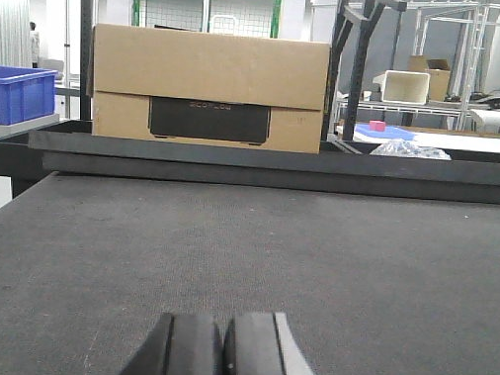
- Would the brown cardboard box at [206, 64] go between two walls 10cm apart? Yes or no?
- No.
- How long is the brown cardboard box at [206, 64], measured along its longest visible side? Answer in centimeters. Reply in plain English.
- Estimated 44.8cm.
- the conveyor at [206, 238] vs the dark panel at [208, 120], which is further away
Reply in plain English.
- I'd go with the dark panel.
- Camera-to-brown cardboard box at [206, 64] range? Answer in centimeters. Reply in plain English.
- Roughly 92.2cm.
